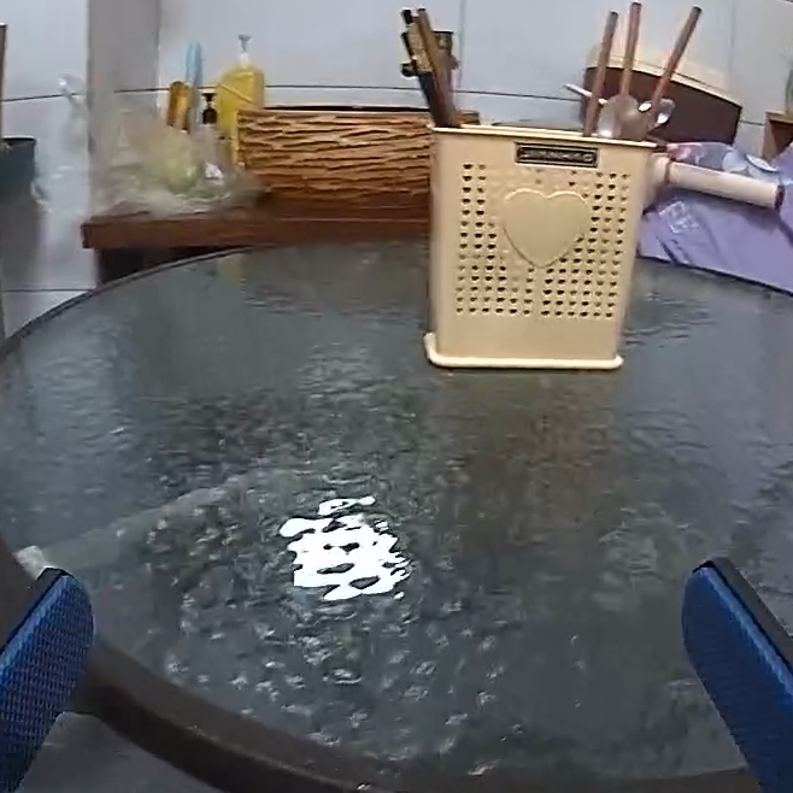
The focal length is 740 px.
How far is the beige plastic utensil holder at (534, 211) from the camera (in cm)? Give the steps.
True size: about 15.6 cm
Edges: (536, 367), (543, 131)
Size in the image = sqrt((543 - 536)^2 + (367 - 131)^2) = 236 px
Distance from the camera = focal length * true size / size in the image = 740 * 15.6 / 236 = 48.9 cm
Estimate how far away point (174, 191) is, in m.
1.041
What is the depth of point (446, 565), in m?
0.287
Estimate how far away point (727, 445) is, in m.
0.391
